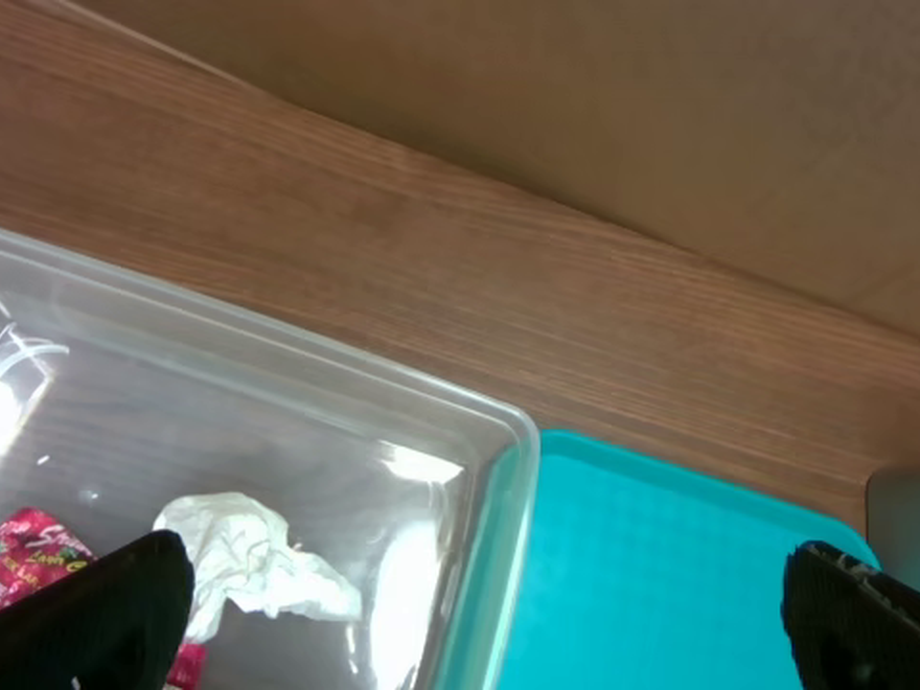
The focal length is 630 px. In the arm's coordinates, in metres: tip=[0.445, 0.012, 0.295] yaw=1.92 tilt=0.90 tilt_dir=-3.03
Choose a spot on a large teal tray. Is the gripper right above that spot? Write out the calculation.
Large teal tray: at (681, 574)
Where the gripper would land: (343, 600)
Gap right in the picture ≈ 0.225 m
Gap up in the picture ≈ 0.019 m
Picture right, in the arm's axes = (cos(yaw), sin(yaw)) = (cos(1.92), sin(1.92)) = (-0.342, 0.940)
Picture up, in the arm's axes = (-sin(yaw), cos(yaw)) = (-0.940, -0.342)
Move = gap right × picture right + gap up × picture up = 0.225 × (-0.342, 0.940) + 0.019 × (-0.940, -0.342) = (-0.095, 0.205) m
Target = tip + move = (0.445, 0.012) + (-0.095, 0.205) = (0.350, 0.217) m
Distance to move = √((-0.095)² + 0.205²) = 0.226 m
Lined up (within 0.02 m)? 0.226 ≥ 0.02, so no
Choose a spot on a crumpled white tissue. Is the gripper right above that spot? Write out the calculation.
Crumpled white tissue: at (259, 556)
Where the gripper would land: (343, 600)
Gap right in the picture ≈ -0.046 m
Gap up in the picture ≈ 0.020 m
Picture right, in the arm's axes = (cos(yaw), sin(yaw)) = (cos(1.92), sin(1.92)) = (-0.342, 0.940)
Picture up, in the arm's axes = (-sin(yaw), cos(yaw)) = (-0.940, -0.342)
Move = gap right × picture right + gap up × picture up = -0.046 × (-0.342, 0.940) + 0.020 × (-0.940, -0.342) = (-0.003, -0.050) m
Target = tip + move = (0.445, 0.012) + (-0.003, -0.050) = (0.442, -0.038) m
Distance to move = √((-0.003)² + (-0.050)²) = 0.050 m
Lined up (within 0.02 m)? 0.050 ≥ 0.02, so no
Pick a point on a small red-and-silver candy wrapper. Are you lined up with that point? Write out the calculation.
Small red-and-silver candy wrapper: at (16, 568)
Where the gripper would land: (343, 600)
Gap right in the picture ≈ -0.158 m
Gap up in the picture ≈ 0.012 m
Picture right, in the arm's axes = (cos(yaw), sin(yaw)) = (cos(1.92), sin(1.92)) = (-0.342, 0.940)
Picture up, in the arm's axes = (-sin(yaw), cos(yaw)) = (-0.940, -0.342)
Move = gap right × picture right + gap up × picture up = -0.158 × (-0.342, 0.940) + 0.012 × (-0.940, -0.342) = (0.043, -0.153) m
Target = tip + move = (0.445, 0.012) + (0.043, -0.153) = (0.488, -0.141) m
Distance to move = √(0.043² + (-0.153)²) = 0.159 m
Lined up (within 0.02 m)? 0.159 ≥ 0.02, so no
